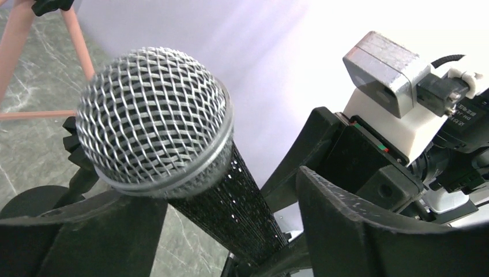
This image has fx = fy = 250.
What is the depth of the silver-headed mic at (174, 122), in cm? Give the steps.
True span: about 4.7 cm
Opposite edges: (76, 119), (232, 125)
Span in the image = sqrt((232 - 76)^2 + (125 - 119)^2) = 156 px
Distance from the camera = focal length * true span / span in the image = 250 * 4.7 / 156 = 7.5 cm
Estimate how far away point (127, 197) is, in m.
0.093
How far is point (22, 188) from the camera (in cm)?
35.3
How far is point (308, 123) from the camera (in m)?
0.190
